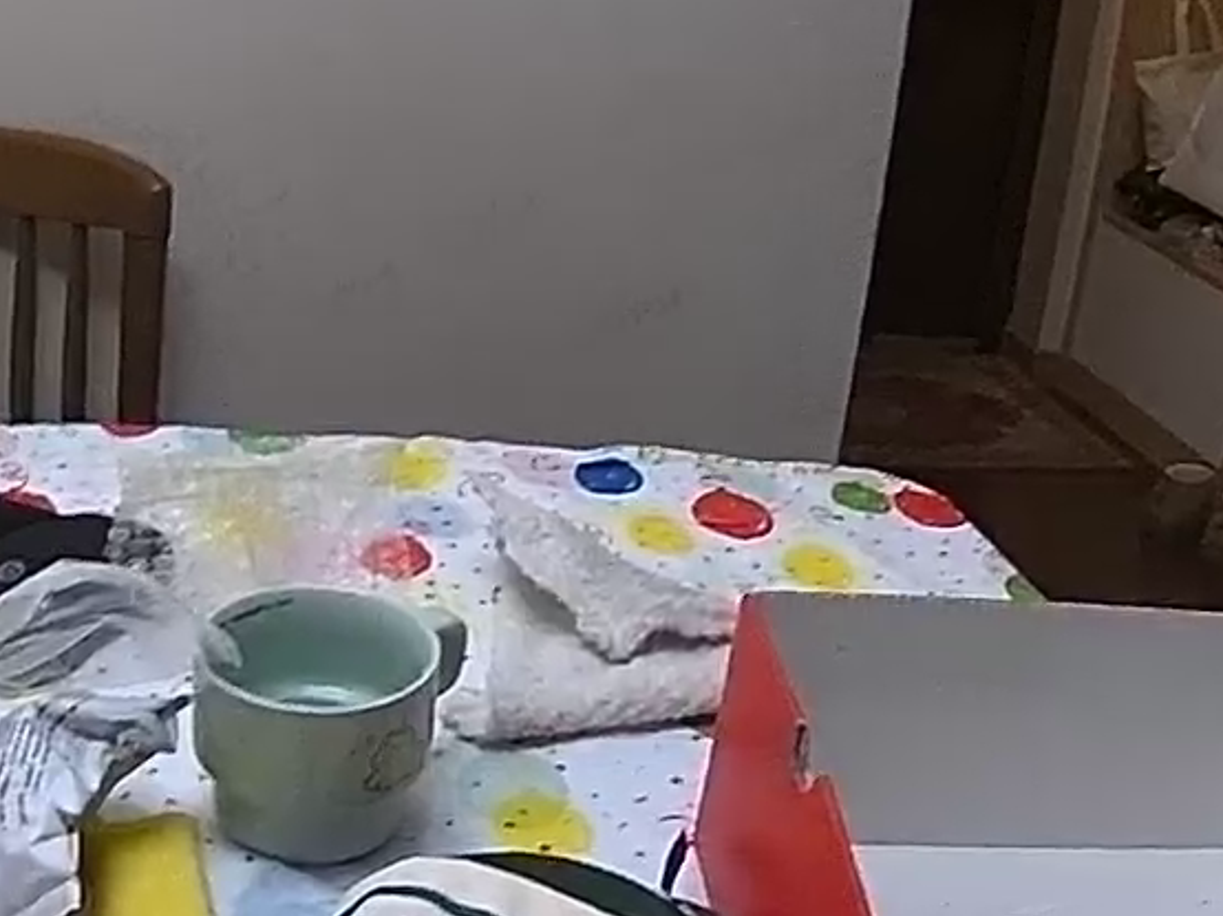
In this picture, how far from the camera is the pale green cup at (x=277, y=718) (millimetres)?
approximately 552 millimetres
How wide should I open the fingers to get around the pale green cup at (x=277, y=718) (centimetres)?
approximately 8.5 centimetres
